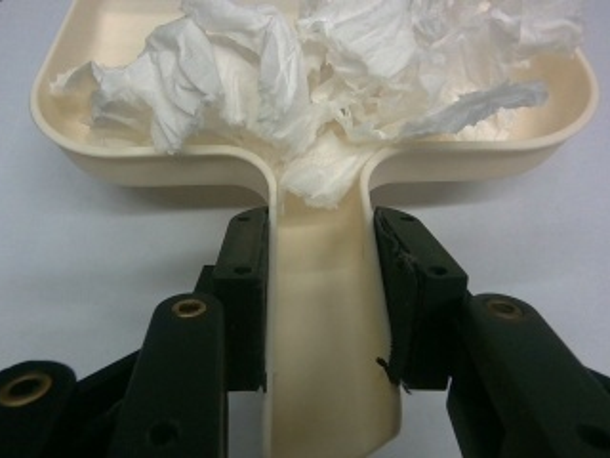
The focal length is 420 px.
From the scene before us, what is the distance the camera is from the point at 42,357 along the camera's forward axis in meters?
0.126

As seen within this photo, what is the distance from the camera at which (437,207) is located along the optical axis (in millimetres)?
159

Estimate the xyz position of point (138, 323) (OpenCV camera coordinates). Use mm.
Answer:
(-55, 31, 133)

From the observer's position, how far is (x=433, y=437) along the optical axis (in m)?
0.117

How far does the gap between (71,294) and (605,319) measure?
177mm

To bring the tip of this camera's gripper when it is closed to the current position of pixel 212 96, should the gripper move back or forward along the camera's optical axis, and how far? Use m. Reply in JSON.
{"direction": "back", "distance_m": 0.024}

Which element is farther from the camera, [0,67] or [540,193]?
[0,67]

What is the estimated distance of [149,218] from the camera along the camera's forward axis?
0.153m

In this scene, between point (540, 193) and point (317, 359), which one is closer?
point (317, 359)

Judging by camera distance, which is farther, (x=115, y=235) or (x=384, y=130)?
(x=115, y=235)

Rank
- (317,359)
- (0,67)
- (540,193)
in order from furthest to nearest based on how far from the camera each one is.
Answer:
(0,67), (540,193), (317,359)

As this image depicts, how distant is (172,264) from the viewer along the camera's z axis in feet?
0.472

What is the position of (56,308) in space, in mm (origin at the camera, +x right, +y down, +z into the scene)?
(-84, 27, 134)

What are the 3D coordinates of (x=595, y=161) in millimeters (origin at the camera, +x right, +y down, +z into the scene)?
(118, -27, 173)

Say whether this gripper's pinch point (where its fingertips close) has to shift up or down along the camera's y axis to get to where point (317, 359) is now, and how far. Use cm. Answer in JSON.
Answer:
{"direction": "down", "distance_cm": 1.9}

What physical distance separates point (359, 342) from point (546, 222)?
0.110 meters

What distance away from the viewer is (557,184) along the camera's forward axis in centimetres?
16.7

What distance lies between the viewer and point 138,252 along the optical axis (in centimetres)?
14.6

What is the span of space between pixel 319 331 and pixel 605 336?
0.104 metres

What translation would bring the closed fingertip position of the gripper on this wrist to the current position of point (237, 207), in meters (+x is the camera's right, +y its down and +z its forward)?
(-0.029, -0.016, 0.044)

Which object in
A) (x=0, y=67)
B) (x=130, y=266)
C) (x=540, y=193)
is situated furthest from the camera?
(x=0, y=67)

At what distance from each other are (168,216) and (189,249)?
0.017 m

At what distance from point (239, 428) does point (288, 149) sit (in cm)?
7.3

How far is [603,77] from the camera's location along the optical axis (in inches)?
7.91

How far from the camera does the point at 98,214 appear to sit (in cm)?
15.4

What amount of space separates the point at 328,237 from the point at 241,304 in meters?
0.034

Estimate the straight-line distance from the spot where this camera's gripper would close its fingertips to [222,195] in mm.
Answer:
62
